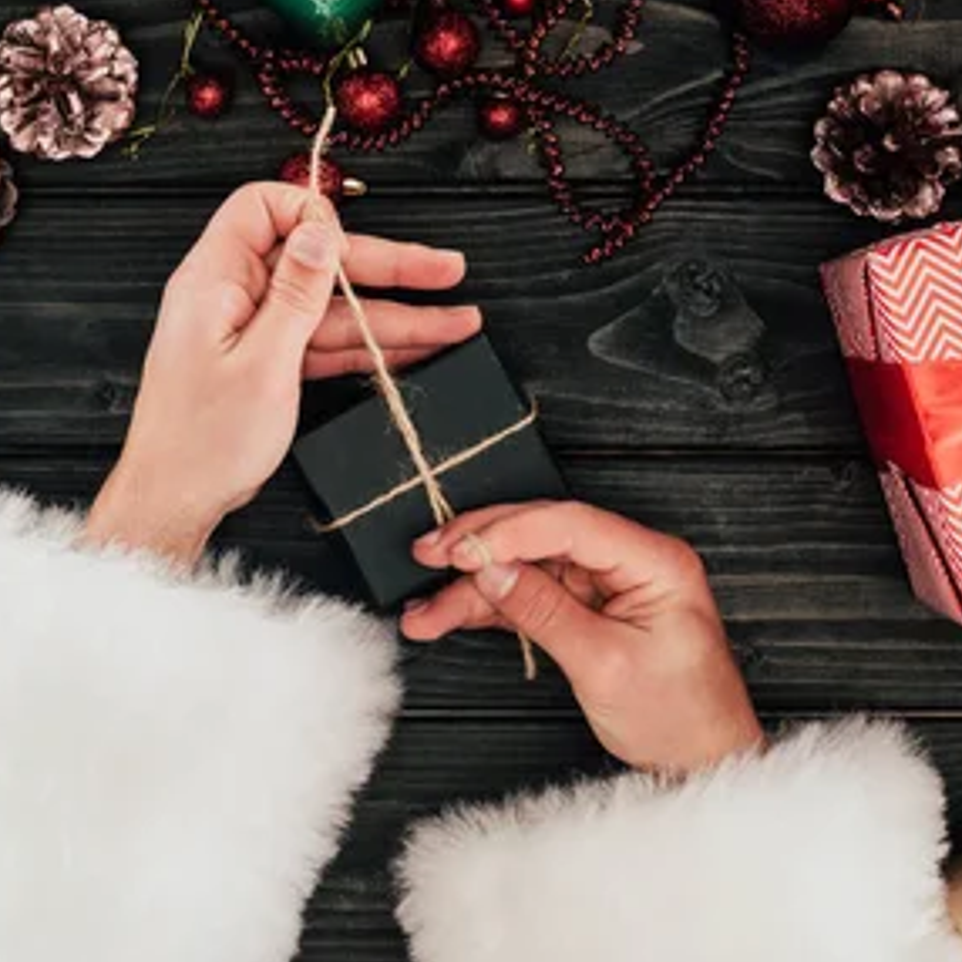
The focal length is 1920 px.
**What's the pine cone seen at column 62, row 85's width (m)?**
About 0.060 meters.

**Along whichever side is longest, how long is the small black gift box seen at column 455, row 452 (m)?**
About 0.090 meters.

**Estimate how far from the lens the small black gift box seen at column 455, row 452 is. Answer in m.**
About 0.737 meters.

